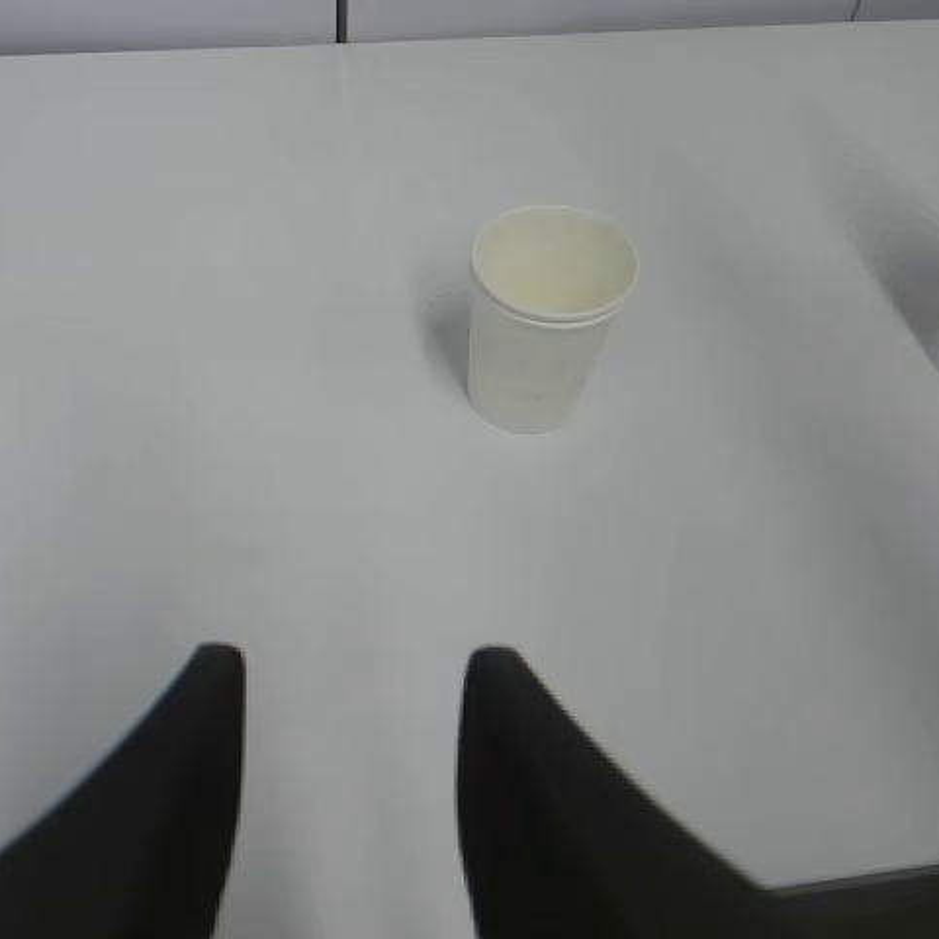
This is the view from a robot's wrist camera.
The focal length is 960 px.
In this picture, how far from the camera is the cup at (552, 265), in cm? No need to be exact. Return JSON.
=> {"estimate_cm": 44}
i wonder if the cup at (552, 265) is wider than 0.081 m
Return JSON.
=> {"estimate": false}
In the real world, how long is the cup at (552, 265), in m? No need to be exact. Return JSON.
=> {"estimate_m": 0.10}
